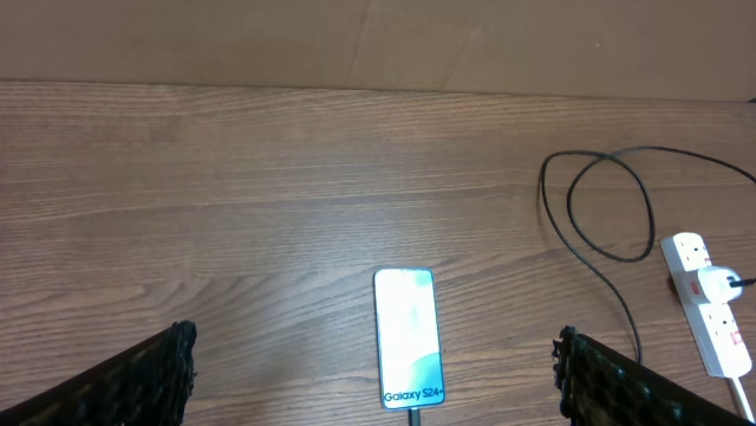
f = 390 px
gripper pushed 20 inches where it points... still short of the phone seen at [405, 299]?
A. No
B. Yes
A
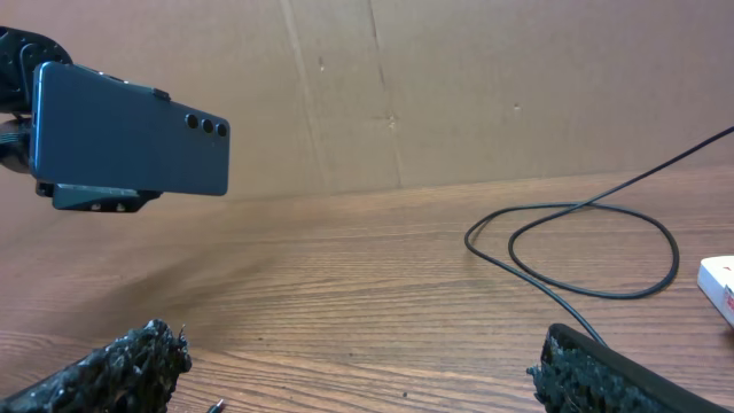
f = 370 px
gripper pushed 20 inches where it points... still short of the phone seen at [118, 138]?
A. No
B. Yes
A
